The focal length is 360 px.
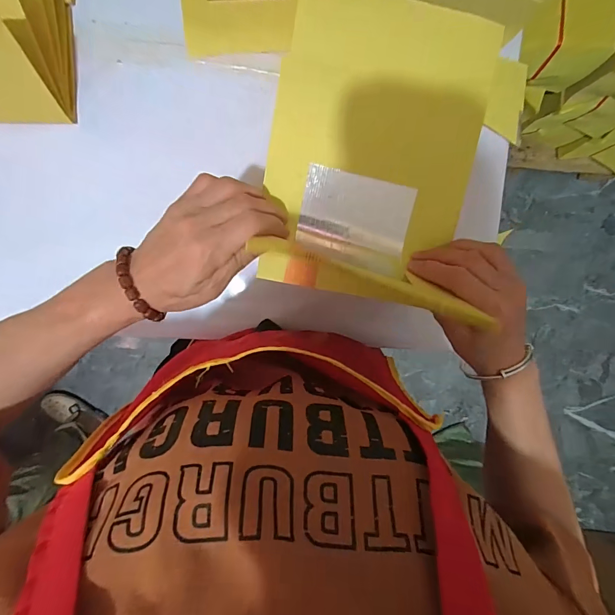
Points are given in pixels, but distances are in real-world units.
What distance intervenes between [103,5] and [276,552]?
0.543 metres

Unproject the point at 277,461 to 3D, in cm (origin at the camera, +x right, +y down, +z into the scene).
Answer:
(-1.4, 7.1, 16.8)

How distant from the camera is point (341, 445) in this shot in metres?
0.180

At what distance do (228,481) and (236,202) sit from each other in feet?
0.572

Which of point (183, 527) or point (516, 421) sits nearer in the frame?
point (183, 527)

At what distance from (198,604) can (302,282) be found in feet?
0.715

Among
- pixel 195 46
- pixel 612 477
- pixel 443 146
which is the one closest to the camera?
pixel 443 146

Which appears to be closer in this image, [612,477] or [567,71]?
[567,71]

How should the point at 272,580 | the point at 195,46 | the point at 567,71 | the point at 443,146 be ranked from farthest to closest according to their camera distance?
the point at 567,71 → the point at 195,46 → the point at 443,146 → the point at 272,580

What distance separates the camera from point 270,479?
0.532ft

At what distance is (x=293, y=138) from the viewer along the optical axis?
28.0cm

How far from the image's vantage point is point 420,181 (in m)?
0.289

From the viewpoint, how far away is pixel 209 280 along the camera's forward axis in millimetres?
246

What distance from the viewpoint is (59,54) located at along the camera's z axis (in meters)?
0.367

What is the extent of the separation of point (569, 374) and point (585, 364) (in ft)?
0.254

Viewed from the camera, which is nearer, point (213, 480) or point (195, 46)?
point (213, 480)

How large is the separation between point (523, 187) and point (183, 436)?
1495 millimetres

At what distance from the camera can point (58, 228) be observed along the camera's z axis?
1.475 feet

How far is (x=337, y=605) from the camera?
13.4 cm

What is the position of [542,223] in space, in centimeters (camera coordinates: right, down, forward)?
(89.9, -32.4, 134.9)

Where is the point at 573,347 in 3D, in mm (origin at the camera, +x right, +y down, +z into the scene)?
(1087, 160, 1446)

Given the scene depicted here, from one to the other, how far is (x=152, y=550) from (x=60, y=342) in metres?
0.178

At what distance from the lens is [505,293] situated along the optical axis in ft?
0.871
